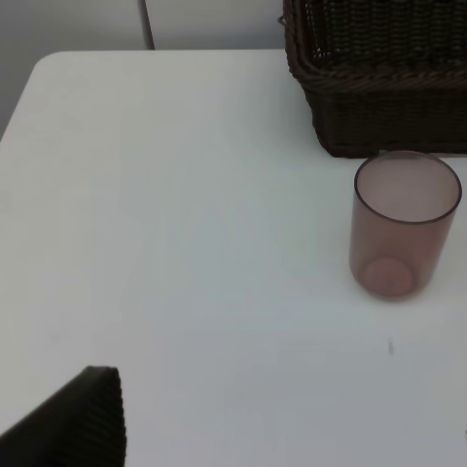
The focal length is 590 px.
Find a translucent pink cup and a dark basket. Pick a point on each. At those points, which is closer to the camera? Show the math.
Translucent pink cup: pixel (408, 192), depth ≈ 40.7 cm
Dark basket: pixel (395, 75), depth ≈ 45.8 cm
Depths: 40.7 < 45.8
Closer to the camera: translucent pink cup
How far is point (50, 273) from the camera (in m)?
0.455
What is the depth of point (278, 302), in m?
0.437
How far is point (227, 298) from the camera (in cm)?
44.0
